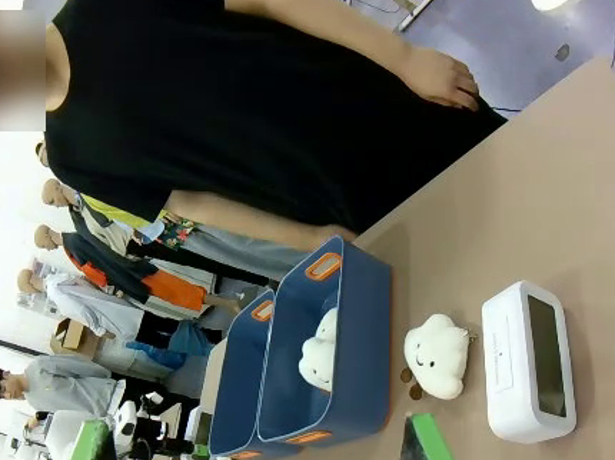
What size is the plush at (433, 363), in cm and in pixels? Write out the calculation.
Actual span ~ 9.1 cm
Endpoints: (429, 394), (440, 314)
Span in pixels = sqrt((440 - 429)**2 + (394 - 314)**2) = 81 px
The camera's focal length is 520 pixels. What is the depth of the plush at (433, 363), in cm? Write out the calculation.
Depth = focal length * actual span / span in pixels = 520 * 9.1 / 81 = 58.4 cm
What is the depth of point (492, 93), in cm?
213.4
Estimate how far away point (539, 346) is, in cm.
41.6
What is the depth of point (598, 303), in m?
0.424
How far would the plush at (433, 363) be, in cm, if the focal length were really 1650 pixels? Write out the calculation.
Depth = focal length * actual span / span in pixels = 1650 * 9.1 / 81 = 185.4 cm
